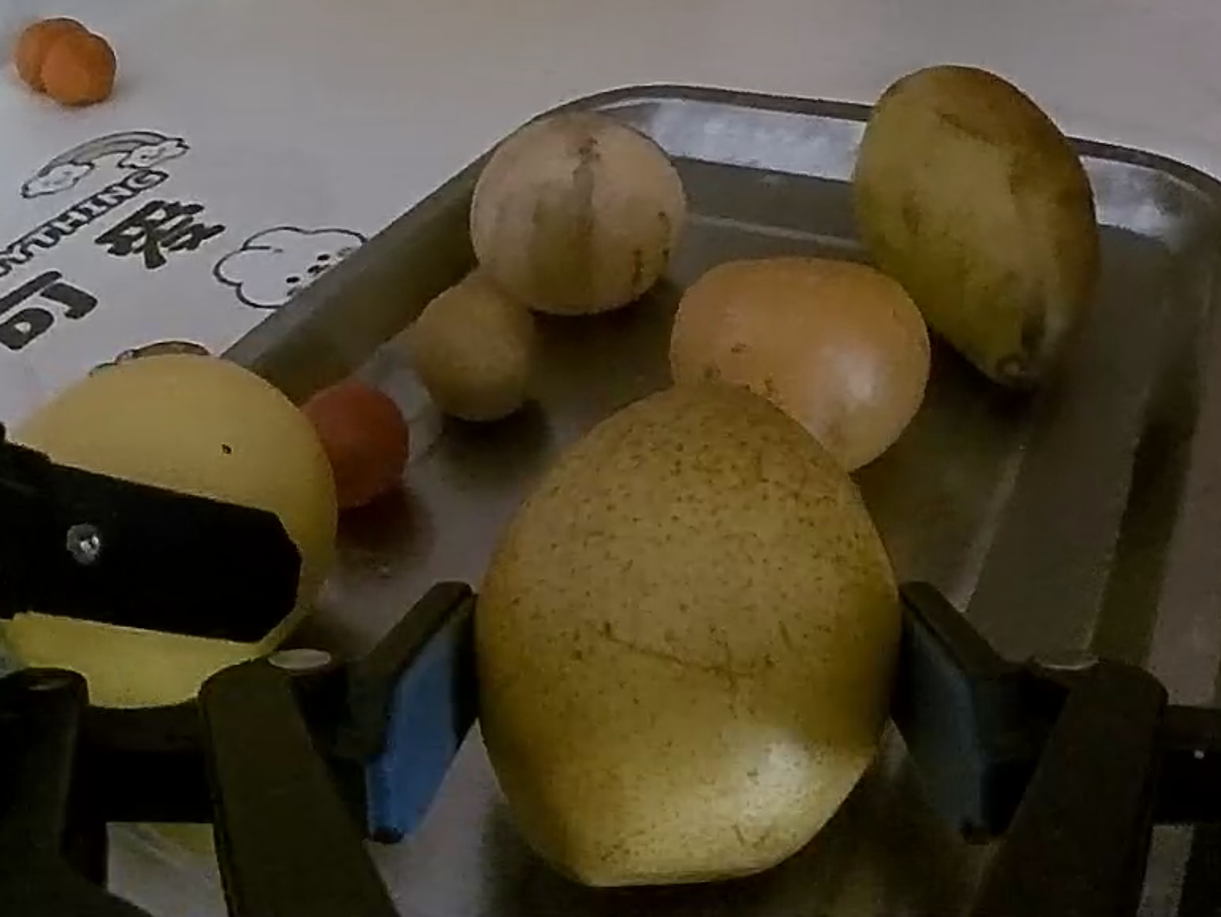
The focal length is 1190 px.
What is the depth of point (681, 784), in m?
0.113
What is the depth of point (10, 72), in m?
0.443
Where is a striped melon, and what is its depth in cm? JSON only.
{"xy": [577, 216], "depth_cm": 25.8}
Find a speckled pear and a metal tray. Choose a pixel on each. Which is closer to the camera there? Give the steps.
Speckled pear: pixel (681, 629), depth ~ 11.6 cm
Metal tray: pixel (1180, 248), depth ~ 27.9 cm
Depths: 11.6 < 27.9
Answer: speckled pear
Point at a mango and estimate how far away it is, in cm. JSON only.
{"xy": [982, 216], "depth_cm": 23.1}
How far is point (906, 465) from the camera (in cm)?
22.5
